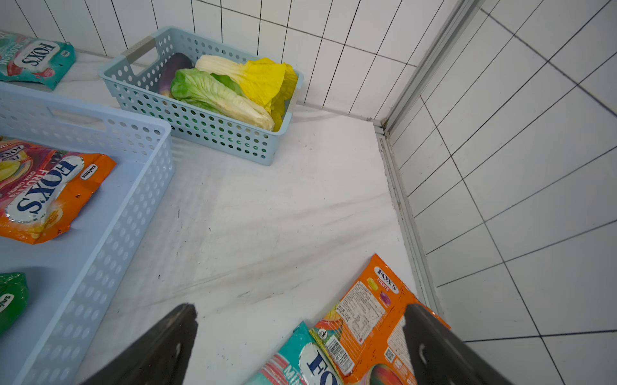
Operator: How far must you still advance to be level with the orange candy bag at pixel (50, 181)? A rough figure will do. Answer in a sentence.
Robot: Along the gripper's pointing direction, the orange candy bag at pixel (50, 181) lies ahead of the fingertips by 18 centimeters.
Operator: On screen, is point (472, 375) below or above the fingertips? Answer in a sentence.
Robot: In the picture, point (472, 375) is below the fingertips.
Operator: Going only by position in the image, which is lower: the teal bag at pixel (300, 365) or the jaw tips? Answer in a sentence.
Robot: In the image, the teal bag at pixel (300, 365) appears lower than the jaw tips.
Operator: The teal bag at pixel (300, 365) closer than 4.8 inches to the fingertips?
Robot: No.
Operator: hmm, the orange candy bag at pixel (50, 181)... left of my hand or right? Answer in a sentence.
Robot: To grasp the orange candy bag at pixel (50, 181), the jaws have to slide left.
